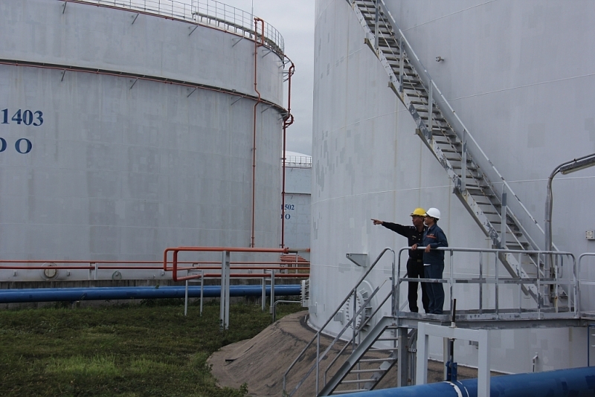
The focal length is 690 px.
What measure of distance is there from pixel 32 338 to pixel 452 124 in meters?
11.3

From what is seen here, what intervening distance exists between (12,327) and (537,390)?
577 inches

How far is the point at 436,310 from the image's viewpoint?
27.1 ft

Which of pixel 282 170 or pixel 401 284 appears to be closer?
pixel 401 284

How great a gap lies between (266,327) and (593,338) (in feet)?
34.6

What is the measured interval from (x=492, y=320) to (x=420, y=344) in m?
1.28

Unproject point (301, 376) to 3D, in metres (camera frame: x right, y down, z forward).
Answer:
(0.07, 3.19, 12.34)

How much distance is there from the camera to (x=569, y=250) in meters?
9.56

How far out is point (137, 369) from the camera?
522 inches

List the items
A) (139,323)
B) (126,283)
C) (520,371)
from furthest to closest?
(126,283) → (139,323) → (520,371)

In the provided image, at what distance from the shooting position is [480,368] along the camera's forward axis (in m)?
6.75

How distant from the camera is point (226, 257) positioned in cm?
1858

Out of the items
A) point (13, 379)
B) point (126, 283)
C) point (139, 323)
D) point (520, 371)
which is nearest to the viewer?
point (520, 371)

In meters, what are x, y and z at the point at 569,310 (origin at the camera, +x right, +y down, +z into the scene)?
(3.50, 1.44, 8.88)

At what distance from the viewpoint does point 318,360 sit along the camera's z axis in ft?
33.0

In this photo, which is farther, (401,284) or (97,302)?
(97,302)

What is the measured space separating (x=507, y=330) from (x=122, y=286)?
648 inches

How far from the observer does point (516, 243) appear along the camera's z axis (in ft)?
31.8

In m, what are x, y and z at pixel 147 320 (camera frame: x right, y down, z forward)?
(-4.36, 3.54, 20.05)

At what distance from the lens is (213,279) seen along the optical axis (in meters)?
25.9

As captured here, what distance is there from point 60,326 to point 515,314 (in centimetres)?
1381

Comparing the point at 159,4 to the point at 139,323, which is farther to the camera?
the point at 159,4

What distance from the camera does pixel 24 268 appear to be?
21781mm
